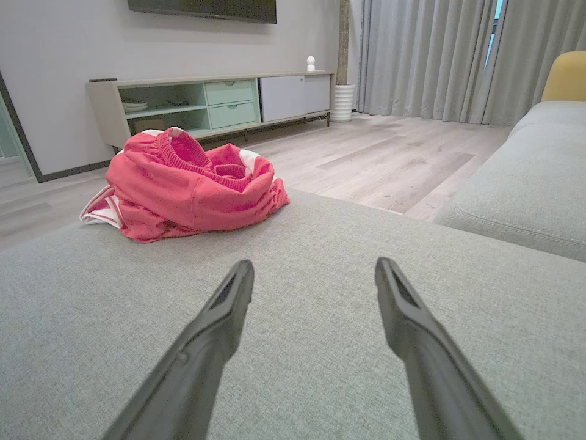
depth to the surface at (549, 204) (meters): 0.47
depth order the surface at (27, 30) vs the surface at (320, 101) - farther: surface at (320, 101)
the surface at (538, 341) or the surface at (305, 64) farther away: surface at (305, 64)
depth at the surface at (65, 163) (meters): 1.93
